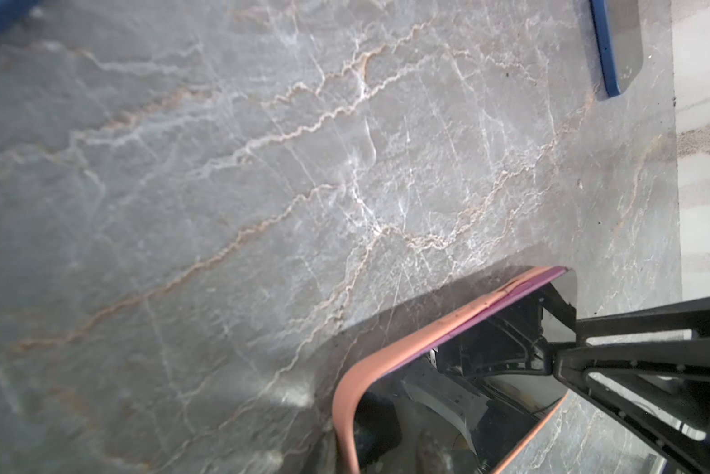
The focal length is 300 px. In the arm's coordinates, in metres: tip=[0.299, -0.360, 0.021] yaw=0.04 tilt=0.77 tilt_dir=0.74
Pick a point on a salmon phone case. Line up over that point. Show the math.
Salmon phone case: at (426, 378)
Spot straight below the gripper: (370, 442)
Error right in the picture ≈ 0.025 m
Error up in the picture ≈ 0.013 m
Picture right, in the arm's axes = (cos(yaw), sin(yaw)) = (cos(0.04), sin(0.04)) = (0.999, 0.040)
Picture up, in the arm's axes = (-sin(yaw), cos(yaw)) = (-0.040, 0.999)
Move = error right × picture right + error up × picture up = 0.025 × (0.999, 0.040) + 0.013 × (-0.040, 0.999) = (0.024, 0.014) m
Target = tip + move = (0.299, -0.360) + (0.024, 0.014) = (0.323, -0.346) m
Distance to move = √(0.024² + 0.014²) = 0.028 m
Lined up to begin with (within 0.02 m)? 0.028 ≥ 0.02, so no
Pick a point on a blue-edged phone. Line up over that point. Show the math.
Blue-edged phone: at (616, 23)
Spot straight below the gripper: (370, 442)
Error right in the picture ≈ 0.213 m
Error up in the picture ≈ 0.214 m
Picture right, in the arm's axes = (cos(yaw), sin(yaw)) = (cos(0.04), sin(0.04)) = (0.999, 0.040)
Picture up, in the arm's axes = (-sin(yaw), cos(yaw)) = (-0.040, 0.999)
Move = error right × picture right + error up × picture up = 0.213 × (0.999, 0.040) + 0.214 × (-0.040, 0.999) = (0.204, 0.222) m
Target = tip + move = (0.299, -0.360) + (0.204, 0.222) = (0.503, -0.138) m
Distance to move = √(0.204² + 0.222²) = 0.301 m
Lined up to begin with (within 0.02 m)? 0.301 ≥ 0.02, so no
